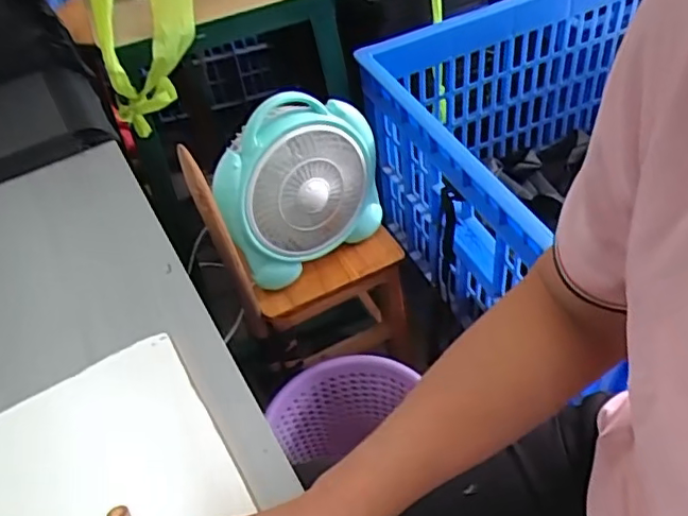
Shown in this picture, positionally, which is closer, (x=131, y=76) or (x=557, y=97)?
(x=131, y=76)

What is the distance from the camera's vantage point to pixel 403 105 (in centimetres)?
92.1

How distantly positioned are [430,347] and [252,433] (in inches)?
30.34

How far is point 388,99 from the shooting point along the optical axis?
973 millimetres

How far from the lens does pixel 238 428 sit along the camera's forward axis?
1.394 feet

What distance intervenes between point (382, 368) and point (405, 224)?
29.4 centimetres

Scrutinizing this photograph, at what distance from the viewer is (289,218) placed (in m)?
0.857

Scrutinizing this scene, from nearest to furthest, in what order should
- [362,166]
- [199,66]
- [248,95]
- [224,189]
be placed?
[224,189] < [362,166] < [199,66] < [248,95]

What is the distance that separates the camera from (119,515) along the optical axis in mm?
253

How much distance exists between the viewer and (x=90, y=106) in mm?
715

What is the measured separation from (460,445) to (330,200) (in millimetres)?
543

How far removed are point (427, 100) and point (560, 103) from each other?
30.8 centimetres

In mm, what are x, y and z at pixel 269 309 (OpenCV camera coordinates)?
(-104, 72, 892)

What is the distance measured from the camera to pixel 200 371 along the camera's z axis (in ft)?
1.503

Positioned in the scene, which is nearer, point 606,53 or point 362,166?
point 362,166

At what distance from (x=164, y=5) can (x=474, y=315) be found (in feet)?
2.094

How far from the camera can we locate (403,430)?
1.172 ft

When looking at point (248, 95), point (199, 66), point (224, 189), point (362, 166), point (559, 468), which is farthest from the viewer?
point (248, 95)

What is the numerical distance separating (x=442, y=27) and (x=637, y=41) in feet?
2.754

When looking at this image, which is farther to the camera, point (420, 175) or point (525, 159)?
point (525, 159)

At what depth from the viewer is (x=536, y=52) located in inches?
45.03

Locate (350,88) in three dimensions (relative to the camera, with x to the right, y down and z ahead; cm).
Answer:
(1.2, -29.3, 110.5)

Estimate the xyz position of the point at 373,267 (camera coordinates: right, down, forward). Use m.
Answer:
(0.042, 0.013, 0.917)
